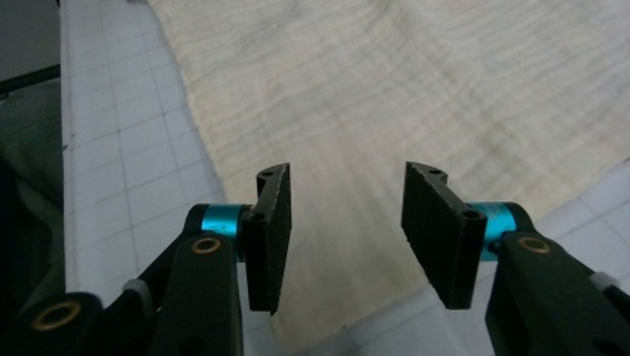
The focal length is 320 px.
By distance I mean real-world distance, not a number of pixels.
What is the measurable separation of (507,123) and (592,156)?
3.5 cm

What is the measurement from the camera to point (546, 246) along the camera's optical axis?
2.33 inches

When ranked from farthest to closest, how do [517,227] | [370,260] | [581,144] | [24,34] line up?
[24,34], [581,144], [370,260], [517,227]

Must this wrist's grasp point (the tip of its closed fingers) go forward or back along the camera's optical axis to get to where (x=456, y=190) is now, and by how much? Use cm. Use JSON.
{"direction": "forward", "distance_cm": 1.9}

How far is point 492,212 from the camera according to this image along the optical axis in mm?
73

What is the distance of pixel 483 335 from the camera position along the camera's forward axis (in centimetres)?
10.3

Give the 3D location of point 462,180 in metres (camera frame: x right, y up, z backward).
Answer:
(0.061, -0.001, -0.134)

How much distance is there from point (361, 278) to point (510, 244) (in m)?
0.063

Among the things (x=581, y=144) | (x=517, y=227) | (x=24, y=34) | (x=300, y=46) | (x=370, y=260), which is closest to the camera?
(x=517, y=227)

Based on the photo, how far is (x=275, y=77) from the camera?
0.176 m

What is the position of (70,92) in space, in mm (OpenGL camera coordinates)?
(-139, 49, -183)

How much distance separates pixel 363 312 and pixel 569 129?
123 mm

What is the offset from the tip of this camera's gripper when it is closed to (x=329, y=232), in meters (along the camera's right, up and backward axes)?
(-0.003, -0.015, -0.013)

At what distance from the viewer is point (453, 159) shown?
13.9 centimetres

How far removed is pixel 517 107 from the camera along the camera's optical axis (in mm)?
152

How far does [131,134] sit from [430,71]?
0.157m

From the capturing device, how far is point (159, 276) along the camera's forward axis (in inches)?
2.57

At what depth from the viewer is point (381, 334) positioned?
4.15 inches

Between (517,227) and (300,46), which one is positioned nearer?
(517,227)

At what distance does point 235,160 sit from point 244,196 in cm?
2.0

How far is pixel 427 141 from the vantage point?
0.477ft

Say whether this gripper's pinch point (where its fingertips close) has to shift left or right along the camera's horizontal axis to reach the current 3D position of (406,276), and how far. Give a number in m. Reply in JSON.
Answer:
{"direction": "right", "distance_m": 0.024}

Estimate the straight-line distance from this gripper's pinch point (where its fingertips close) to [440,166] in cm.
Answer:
5.3

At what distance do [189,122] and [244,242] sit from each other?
0.113m

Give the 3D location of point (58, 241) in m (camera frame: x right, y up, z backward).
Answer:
(-0.184, -0.046, -0.231)

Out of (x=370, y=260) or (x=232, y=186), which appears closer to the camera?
(x=370, y=260)

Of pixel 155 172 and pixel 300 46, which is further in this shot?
pixel 300 46
